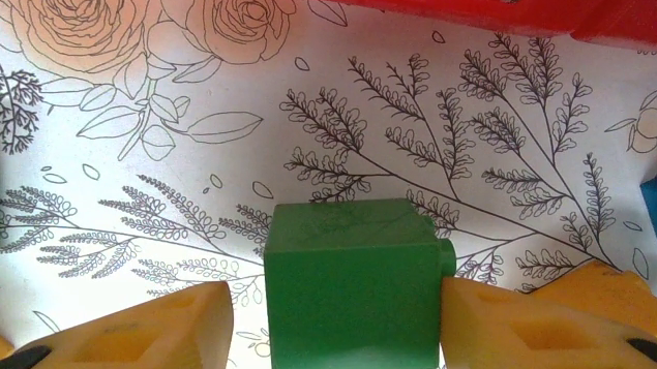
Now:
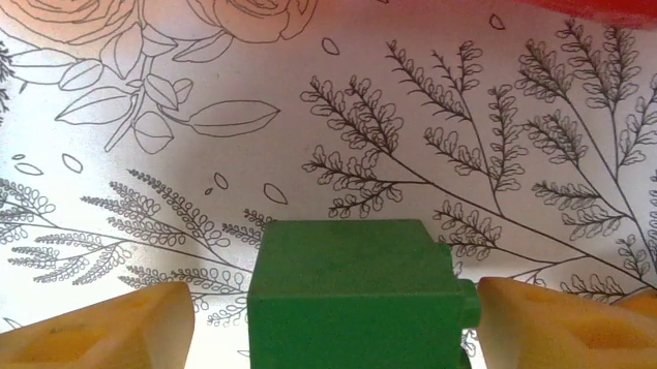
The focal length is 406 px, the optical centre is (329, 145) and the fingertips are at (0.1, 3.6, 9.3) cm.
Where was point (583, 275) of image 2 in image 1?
[534, 250]
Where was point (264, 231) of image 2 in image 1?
[256, 221]
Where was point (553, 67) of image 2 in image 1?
[488, 72]
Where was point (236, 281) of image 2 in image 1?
[232, 269]
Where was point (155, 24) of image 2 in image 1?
[158, 53]
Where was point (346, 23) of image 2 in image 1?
[313, 44]
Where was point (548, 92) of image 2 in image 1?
[487, 92]
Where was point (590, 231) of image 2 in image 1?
[536, 210]
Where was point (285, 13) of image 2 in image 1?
[263, 39]
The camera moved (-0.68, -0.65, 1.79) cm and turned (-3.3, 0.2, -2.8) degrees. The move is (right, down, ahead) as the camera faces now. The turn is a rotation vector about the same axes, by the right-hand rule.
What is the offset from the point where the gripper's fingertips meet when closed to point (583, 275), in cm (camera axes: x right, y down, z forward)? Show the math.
Same point in image 1: (534, 250)
Lens distortion: small
Without the rotation = (534, 250) rotated by (3.3, -0.2, 2.8) degrees = (525, 235)
Shift in x = 525 − 583 = -58 px
Pixels from centre = 525 − 329 = 196 px
Depth = (focal length × move right − pixels from centre × move ahead) / shift = (406 × (-0.68) − 196 × 1.79) / (-58) = (-276.08 − 350.84) / (-58) = -626.92 / (-58) = 10.8 cm
Right of the camera = (x − centre x) × depth / focal length = (583 − 329) × 10.8 / 406 = 6.8 cm
Down from the camera = (y − centre y) × depth / focal length = (275 − 145) × 10.8 / 406 = 3.5 cm
Offset = (right, down, depth) − fingertips = (6.8, 3.5, 10.8) − (0.1, 3.6, 9.3) = (6.7, -0.1, 1.5) cm
If I closed now, would that point be between the fingertips? no
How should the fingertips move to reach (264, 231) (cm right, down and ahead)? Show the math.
Same point in image 1: (256, 221)
Lens distortion: small
Without the rotation = (256, 221) rotated by (3.3, -0.2, 2.8) degrees = (252, 193)
Shift in y = 193 − 231 = -38 px
Pixels from centre = 193 − 145 = 48 px
Depth = (focal length × move down − pixels from centre × move ahead) / shift = (406 × (-0.65) − 48 × 1.79) / (-38) = (-263.9 − 85.92) / (-38) = -349.82 / (-38) = 9.2 cm
Right of the camera = (x − centre x) × depth / focal length = (264 − 329) × 9.2 / 406 = -1.5 cm
Down from the camera = (y − centre y) × depth / focal length = (231 − 145) × 9.2 / 406 = 1.9 cm
Offset = (right, down, depth) − fingertips = (-1.5, 1.9, 9.2) − (0.1, 3.6, 9.3) = (-1.6, -1.7, -0.1) cm
If I closed now, would that point be between the fingertips? maybe
